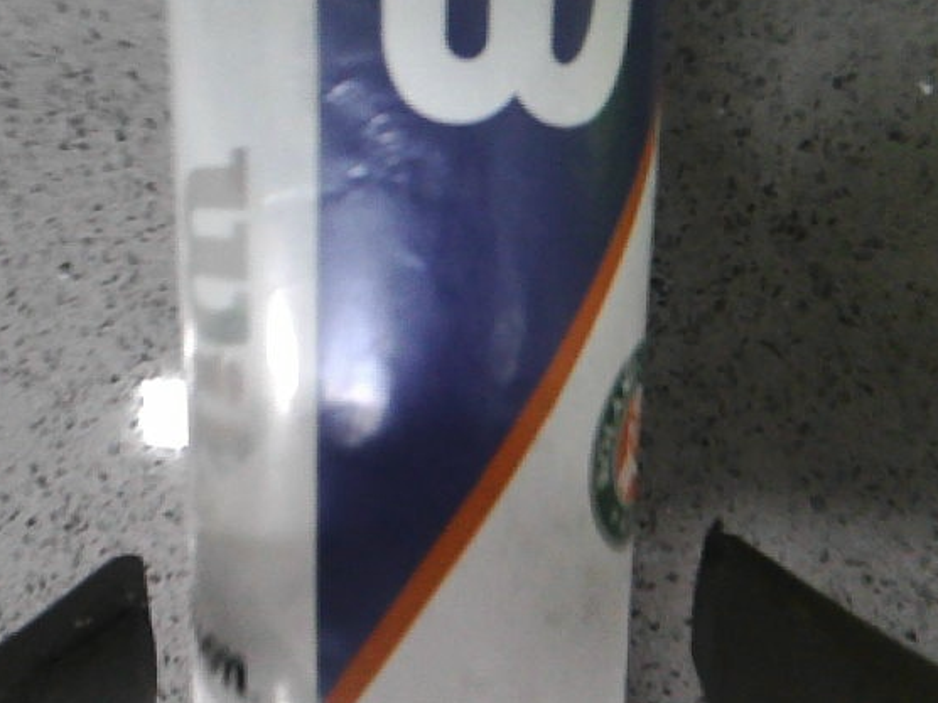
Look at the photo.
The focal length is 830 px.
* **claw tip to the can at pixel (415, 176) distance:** 63 millimetres
